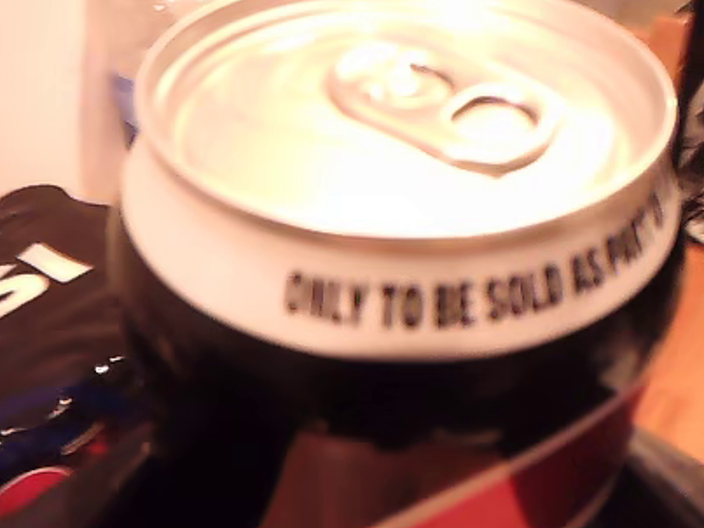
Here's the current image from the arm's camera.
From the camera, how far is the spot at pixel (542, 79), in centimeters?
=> 8.4 cm
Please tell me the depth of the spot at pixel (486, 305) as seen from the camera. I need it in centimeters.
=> 6.5 cm
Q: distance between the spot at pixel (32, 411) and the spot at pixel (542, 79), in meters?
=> 0.357 m
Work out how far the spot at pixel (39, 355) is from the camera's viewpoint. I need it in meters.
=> 0.419 m
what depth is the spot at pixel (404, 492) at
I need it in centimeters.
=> 7.2 cm
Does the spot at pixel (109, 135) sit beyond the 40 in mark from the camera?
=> No
